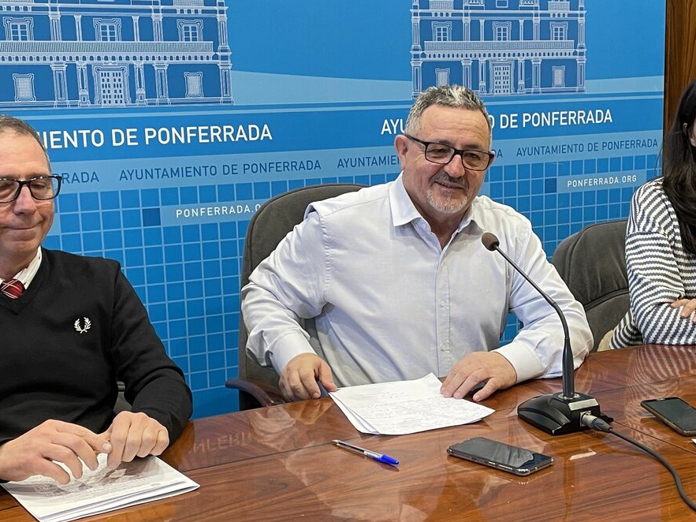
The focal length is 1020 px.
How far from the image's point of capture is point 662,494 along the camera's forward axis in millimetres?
1315

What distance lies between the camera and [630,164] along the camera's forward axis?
3.81 metres

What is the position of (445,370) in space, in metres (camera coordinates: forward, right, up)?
(2.31, 0.22, -0.25)

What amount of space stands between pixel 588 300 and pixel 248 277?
34.9 inches

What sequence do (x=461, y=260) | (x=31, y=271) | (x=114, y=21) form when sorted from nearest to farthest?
1. (x=31, y=271)
2. (x=461, y=260)
3. (x=114, y=21)

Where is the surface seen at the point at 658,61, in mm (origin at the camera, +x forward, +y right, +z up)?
(3791, 1160, 743)

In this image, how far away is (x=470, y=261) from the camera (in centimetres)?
228

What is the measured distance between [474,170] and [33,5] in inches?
54.8

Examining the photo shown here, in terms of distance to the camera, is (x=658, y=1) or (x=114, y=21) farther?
(x=658, y=1)

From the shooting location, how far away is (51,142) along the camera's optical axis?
2904mm

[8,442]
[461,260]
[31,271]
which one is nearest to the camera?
[8,442]

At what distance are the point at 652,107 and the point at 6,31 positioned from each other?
2.29 metres

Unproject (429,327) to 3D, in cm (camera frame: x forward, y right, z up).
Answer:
(228, 18, -15)

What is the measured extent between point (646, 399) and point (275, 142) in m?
1.74

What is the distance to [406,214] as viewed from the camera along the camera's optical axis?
2262 mm

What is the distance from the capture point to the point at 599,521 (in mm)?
1237

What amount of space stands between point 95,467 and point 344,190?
4.33 ft

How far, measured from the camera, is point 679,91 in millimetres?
3870

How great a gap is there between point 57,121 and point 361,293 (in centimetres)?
114

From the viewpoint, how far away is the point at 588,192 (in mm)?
3728

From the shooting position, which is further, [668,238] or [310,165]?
[310,165]

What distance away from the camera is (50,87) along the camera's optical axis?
2886 mm

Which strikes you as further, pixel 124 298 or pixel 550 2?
pixel 550 2
